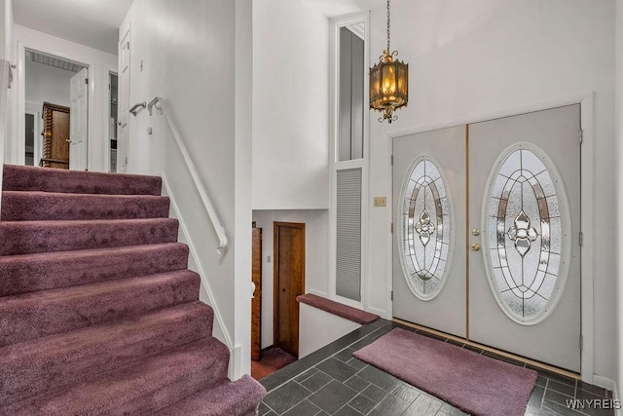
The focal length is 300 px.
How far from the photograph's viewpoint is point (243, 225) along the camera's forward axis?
1951mm

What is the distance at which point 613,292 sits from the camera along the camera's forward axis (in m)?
2.13

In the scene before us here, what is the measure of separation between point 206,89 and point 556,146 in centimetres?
277

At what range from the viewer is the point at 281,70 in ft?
10.7

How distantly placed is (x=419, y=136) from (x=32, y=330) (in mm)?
3349

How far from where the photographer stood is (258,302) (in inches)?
193

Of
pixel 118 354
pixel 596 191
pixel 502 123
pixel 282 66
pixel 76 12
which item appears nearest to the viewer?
pixel 118 354

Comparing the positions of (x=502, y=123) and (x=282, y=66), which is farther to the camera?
(x=282, y=66)

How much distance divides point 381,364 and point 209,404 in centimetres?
141

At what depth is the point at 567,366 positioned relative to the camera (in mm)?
2340

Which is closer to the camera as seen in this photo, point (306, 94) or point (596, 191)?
point (596, 191)

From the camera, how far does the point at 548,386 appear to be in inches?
85.8

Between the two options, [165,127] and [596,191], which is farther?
[165,127]

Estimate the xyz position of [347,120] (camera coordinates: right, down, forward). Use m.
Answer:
(0.47, -1.15, 3.90)

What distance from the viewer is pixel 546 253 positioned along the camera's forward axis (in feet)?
7.94

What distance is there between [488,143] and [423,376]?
2.07m

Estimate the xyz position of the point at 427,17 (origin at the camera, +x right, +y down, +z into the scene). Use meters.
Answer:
(1.21, -1.98, 3.09)

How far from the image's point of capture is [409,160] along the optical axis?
3232 mm

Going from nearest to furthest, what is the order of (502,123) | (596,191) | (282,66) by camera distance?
(596,191)
(502,123)
(282,66)

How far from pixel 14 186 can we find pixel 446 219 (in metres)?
3.64

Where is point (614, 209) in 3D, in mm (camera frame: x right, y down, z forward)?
(2151, 14, 2113)

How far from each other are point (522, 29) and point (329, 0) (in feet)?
6.70

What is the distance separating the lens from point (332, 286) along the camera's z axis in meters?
3.96
